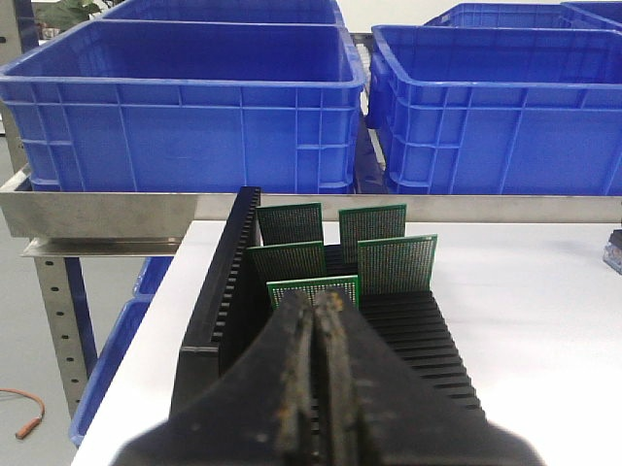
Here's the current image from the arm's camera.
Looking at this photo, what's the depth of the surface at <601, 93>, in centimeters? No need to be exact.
The surface at <601, 93> sits about 56 centimeters away.
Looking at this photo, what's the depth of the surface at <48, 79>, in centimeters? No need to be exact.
The surface at <48, 79> sits about 53 centimeters away.
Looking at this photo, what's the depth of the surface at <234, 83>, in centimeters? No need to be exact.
The surface at <234, 83> sits about 54 centimeters away.
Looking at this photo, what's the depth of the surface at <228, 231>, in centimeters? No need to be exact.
The surface at <228, 231> sits about 38 centimeters away.
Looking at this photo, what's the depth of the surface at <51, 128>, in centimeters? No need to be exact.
The surface at <51, 128> sits about 56 centimeters away.
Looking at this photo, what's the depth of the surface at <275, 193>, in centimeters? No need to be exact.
The surface at <275, 193> sits about 62 centimeters away.
